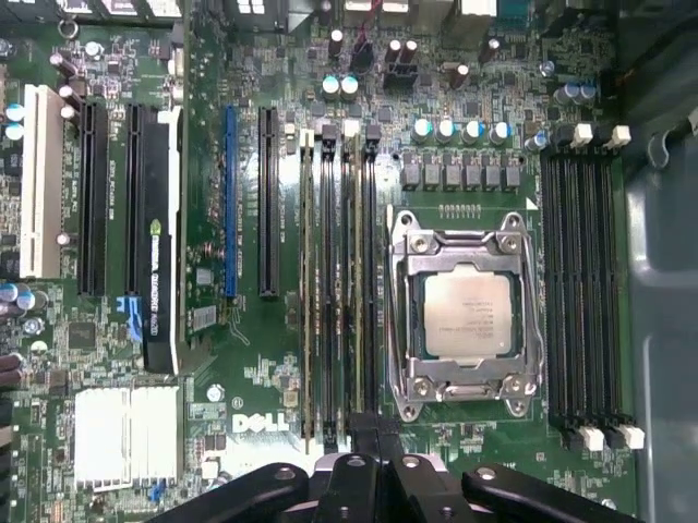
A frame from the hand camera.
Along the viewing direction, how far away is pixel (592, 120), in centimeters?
approximately 22.8 cm
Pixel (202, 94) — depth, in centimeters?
approximately 15.6 cm
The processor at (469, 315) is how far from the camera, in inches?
approximately 8.2 in
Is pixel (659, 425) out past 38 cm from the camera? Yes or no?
no
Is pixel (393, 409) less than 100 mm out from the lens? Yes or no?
no
